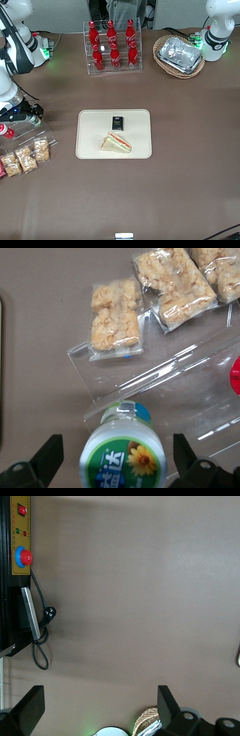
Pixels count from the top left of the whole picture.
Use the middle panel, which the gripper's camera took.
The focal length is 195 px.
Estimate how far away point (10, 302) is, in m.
0.285
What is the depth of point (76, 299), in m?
0.283
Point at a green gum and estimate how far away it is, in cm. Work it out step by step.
Pixel: (123, 459)
Opposite edges: (85, 445), (161, 445)
Size in the image = 161 − 85 = 76 px
Physical size ≈ 4.8 cm
Distance = focal length × physical size / size in the image = 195 × 4.8 / 76 = 12.3 cm
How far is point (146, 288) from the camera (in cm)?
25.7
